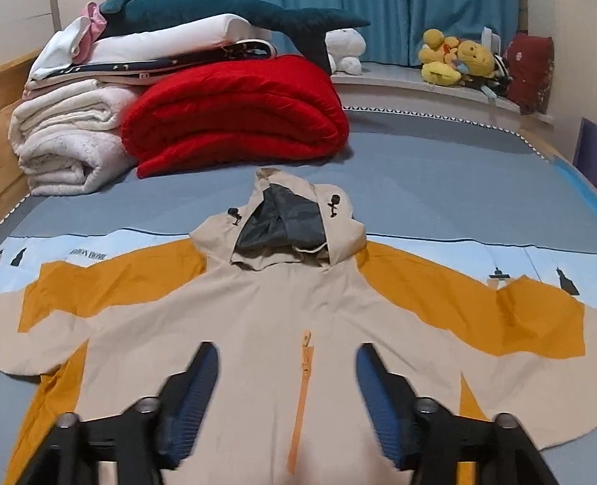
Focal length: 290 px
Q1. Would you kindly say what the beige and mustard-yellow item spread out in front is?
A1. A hooded jacket

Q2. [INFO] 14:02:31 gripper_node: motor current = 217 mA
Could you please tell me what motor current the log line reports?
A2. The log line reports a motor current of 217 mA.

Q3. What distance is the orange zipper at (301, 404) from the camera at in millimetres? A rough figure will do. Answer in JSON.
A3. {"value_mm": 264}

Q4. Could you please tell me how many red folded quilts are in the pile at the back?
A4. One

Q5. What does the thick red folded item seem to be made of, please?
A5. Padded fabric

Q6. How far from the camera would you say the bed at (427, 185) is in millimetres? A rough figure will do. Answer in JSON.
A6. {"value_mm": 602}

